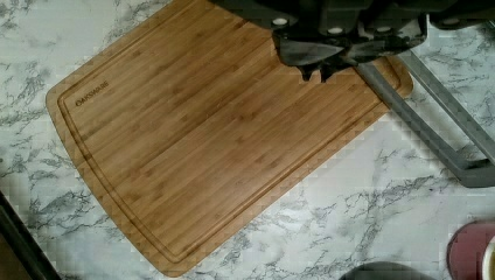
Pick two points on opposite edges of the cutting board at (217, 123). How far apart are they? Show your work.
Real size ≈ 29.7 cm
Edge pixels: (139, 26), (276, 197)
Size in pixels = √((276 - 139)² + (197 - 26)²) = 219 px
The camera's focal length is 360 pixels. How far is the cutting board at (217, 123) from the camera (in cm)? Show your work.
Depth = focal length · real size / size in pixels = 360 · 29.7 / 219 = 48.8 cm
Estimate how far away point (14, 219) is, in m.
0.423
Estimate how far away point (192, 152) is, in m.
0.459
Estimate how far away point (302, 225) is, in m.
0.458
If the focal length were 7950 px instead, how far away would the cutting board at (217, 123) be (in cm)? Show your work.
Depth = focal length · real size / size in pixels = 7950 · 29.7 / 219 = 1078.2 cm
